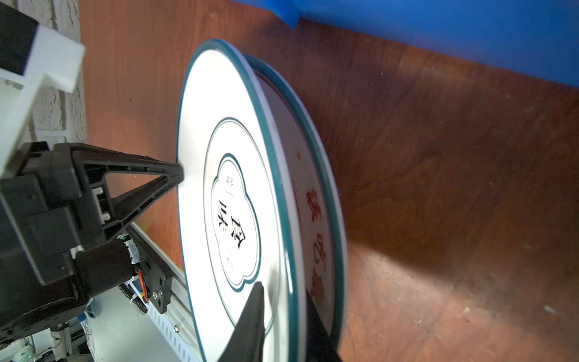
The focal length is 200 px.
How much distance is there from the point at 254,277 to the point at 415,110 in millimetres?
127

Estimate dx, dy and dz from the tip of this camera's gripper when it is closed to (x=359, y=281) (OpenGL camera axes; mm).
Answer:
(54, -13, -37)

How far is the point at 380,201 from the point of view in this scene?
0.119 meters

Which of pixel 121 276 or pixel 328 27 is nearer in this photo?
pixel 328 27

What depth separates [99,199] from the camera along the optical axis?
15.1cm

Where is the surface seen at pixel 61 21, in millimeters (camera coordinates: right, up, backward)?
(-419, 282, -390)

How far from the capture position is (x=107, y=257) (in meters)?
0.280

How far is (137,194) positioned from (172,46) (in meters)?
0.148

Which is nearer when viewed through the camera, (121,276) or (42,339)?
(121,276)

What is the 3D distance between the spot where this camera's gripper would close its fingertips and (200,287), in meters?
0.124

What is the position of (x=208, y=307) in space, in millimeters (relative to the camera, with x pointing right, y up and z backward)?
(-59, -106, -175)

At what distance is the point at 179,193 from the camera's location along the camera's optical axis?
0.212 metres

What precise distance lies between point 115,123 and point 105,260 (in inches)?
7.55

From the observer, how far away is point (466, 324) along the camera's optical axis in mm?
103

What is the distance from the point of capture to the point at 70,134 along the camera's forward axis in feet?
1.483

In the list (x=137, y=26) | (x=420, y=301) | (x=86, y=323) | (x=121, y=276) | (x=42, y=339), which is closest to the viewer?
(x=420, y=301)

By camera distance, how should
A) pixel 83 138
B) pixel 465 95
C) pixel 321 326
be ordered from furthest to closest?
pixel 83 138 > pixel 465 95 > pixel 321 326

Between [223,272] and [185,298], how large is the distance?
0.480ft

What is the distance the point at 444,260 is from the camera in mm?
105

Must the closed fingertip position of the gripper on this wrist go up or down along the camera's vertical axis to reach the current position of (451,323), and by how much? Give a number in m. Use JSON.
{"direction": "down", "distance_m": 0.022}

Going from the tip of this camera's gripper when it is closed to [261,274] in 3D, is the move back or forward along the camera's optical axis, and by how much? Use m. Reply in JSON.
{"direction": "forward", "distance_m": 0.024}

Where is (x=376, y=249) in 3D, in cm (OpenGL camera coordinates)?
(6.0, -4.1, -12.3)

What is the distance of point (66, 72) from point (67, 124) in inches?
18.35

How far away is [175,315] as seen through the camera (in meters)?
0.276

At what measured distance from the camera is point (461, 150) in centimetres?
9.6

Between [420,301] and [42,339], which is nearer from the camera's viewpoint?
[420,301]

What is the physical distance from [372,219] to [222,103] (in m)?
0.116
